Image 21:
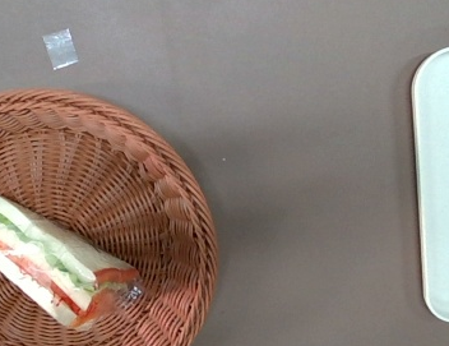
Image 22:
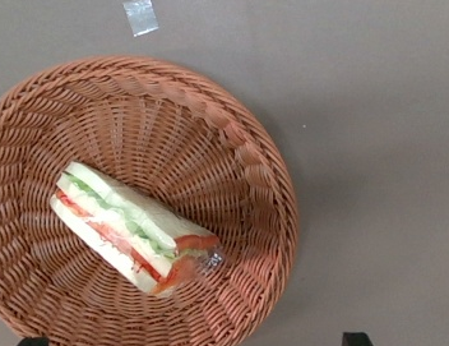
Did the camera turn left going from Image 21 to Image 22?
Yes.
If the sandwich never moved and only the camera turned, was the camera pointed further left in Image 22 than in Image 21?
Yes.
